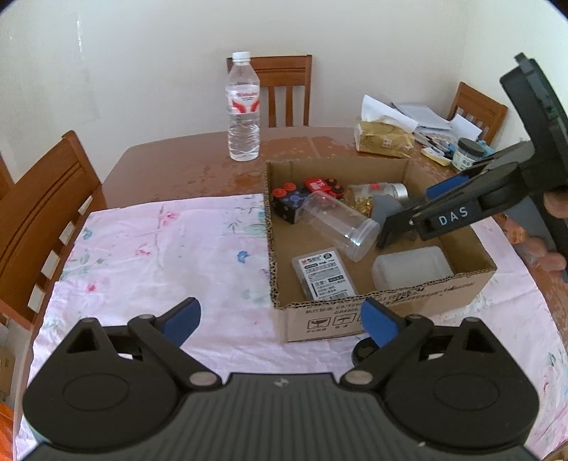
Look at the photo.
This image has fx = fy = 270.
Query: Is a labelled grey case in the frame? True or false?
Result: True
Query: What's the depth of the pink floral cloth at (159, 254) in this frame? [centimetres]
If it isn't there, say null.
Result: Estimated at 33.5cm.
Query: Locate a cardboard box with one point. If it isn't there, say null.
Result: (432, 299)
Query: Estimate the camera's range to the translucent white tub. [centimetres]
If it isn't there, say null.
Result: Approximately 25.4cm.
